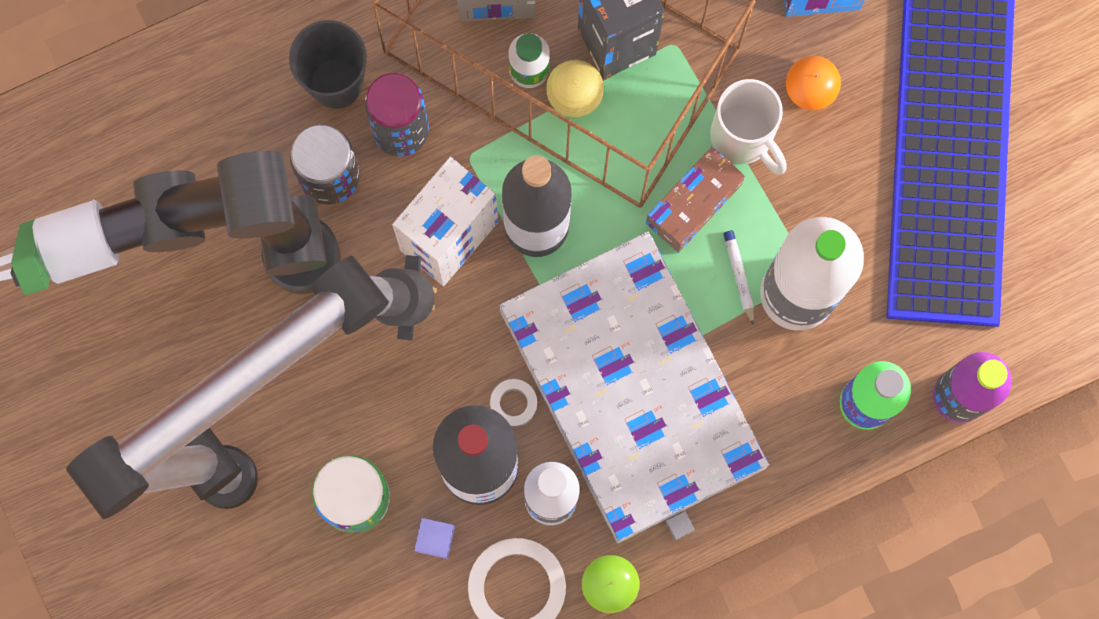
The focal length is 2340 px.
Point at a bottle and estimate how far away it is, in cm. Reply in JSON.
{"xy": [811, 273], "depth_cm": 245.9}
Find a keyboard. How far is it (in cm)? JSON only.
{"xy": [951, 162], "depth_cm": 273.1}
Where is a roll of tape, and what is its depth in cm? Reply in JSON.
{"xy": [512, 550], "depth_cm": 265.0}
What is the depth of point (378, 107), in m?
2.602
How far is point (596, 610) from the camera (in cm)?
266.4
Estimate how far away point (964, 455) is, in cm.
337.8
